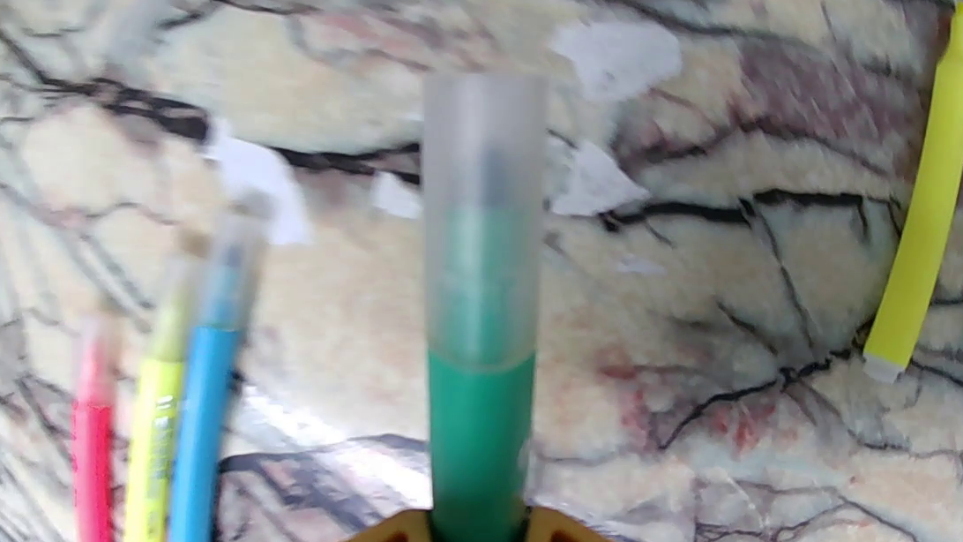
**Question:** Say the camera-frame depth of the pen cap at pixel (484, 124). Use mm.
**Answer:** 66 mm

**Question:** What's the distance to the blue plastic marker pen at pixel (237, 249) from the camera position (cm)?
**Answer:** 17 cm

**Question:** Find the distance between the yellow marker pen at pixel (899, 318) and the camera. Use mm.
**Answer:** 130 mm

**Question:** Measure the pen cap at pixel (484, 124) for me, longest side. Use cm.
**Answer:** 3 cm

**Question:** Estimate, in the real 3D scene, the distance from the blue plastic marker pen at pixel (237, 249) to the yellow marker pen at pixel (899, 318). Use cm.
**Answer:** 20 cm

